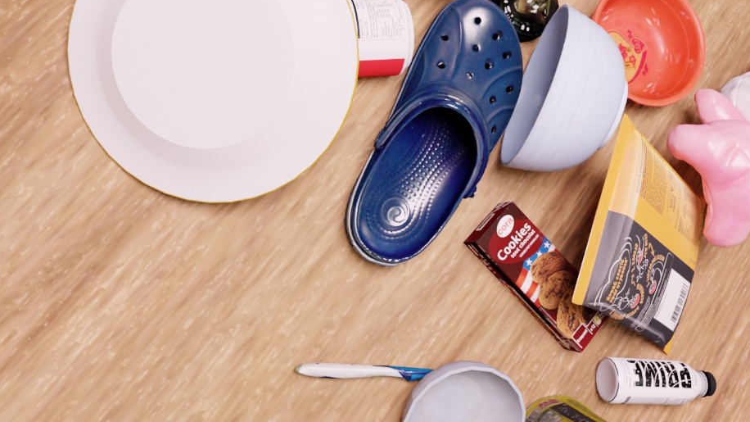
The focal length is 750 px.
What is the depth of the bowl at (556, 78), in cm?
65.1
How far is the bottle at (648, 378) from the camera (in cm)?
70.8
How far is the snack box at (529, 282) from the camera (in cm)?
68.7
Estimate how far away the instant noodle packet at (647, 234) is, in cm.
68.0
